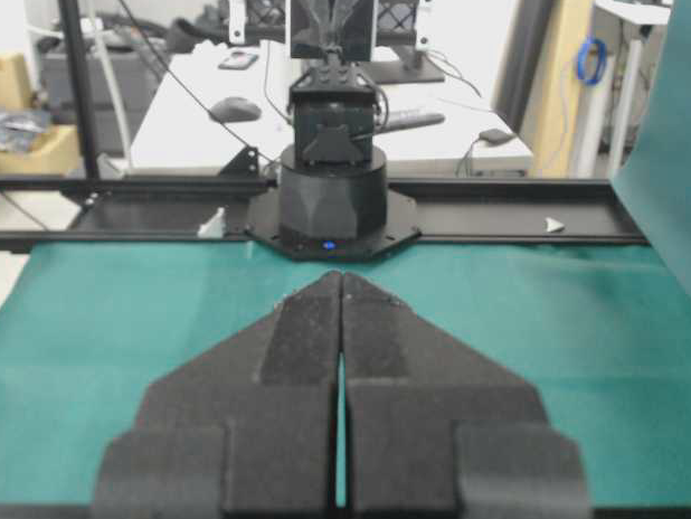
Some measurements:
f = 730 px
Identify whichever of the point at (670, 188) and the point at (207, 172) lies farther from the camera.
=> the point at (207, 172)
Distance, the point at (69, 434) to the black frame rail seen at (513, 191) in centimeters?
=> approx. 62.8 cm
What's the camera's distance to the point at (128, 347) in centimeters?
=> approx. 63.9 cm
